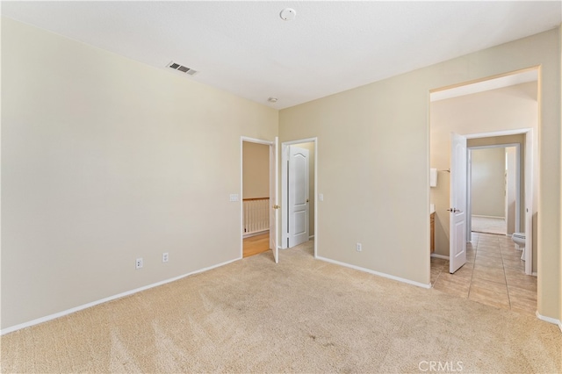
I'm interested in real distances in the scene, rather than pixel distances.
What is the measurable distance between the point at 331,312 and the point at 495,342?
1.38 m

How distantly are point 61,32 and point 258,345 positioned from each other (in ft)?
11.6

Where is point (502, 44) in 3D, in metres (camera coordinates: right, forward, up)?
(2.38, 2.43, 1.53)

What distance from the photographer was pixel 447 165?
4.11 metres

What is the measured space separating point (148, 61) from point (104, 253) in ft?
7.77

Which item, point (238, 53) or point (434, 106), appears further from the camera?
point (434, 106)

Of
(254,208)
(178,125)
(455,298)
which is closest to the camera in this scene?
(455,298)

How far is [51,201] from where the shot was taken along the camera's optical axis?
228 cm

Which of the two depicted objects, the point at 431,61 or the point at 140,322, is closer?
the point at 140,322

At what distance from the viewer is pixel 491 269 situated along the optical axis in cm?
356

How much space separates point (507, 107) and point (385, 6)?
10.5 ft

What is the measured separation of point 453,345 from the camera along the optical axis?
6.24ft

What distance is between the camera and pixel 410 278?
311 centimetres

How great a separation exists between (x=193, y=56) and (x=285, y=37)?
3.79ft

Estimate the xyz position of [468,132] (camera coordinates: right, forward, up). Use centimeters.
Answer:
(324, 392, 95)

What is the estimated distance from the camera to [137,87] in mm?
2830

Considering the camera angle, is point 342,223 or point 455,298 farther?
point 342,223

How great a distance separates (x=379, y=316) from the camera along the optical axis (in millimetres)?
2340

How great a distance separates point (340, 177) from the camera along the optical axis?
382 centimetres

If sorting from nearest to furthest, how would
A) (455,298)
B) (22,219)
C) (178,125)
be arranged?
(22,219) < (455,298) < (178,125)

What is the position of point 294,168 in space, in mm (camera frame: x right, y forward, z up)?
(295, 4922, 410)

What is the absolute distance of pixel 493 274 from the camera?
3.38m

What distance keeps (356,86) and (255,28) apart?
6.51 ft
